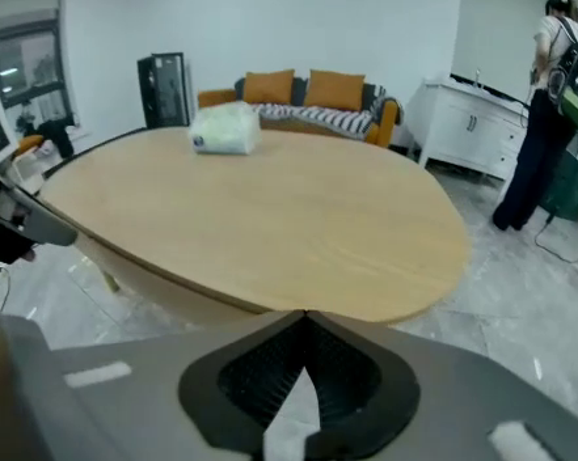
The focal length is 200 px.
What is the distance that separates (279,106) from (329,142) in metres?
1.31

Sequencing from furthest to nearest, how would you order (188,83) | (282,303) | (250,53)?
(188,83), (250,53), (282,303)

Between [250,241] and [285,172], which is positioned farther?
[285,172]

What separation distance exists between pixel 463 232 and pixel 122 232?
0.44m

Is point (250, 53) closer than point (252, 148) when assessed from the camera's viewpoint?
No

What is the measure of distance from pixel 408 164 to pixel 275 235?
1.189 ft

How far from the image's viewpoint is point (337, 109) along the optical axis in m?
1.54

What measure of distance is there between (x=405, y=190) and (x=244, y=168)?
0.28 metres

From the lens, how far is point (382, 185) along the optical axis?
0.985ft

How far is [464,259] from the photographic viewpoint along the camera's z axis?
17.4cm

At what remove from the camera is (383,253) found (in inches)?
7.45

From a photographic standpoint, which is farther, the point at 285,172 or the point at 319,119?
the point at 319,119

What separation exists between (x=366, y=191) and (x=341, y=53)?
2.01 metres

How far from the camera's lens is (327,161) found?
372mm

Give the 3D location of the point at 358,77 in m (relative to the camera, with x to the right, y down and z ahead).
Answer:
(0.619, -1.397, 1.439)

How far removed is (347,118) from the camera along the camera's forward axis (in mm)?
1304

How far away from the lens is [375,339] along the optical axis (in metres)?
0.07

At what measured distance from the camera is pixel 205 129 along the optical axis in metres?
0.37

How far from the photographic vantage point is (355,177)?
320 mm

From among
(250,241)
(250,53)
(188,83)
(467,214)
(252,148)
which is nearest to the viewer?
(250,241)

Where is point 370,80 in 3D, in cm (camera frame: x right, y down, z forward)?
(76.6, -144.3, 149.8)

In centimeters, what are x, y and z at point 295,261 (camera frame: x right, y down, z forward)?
(0.6, 2.9, 18.5)

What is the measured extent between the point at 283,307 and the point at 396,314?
0.09 m
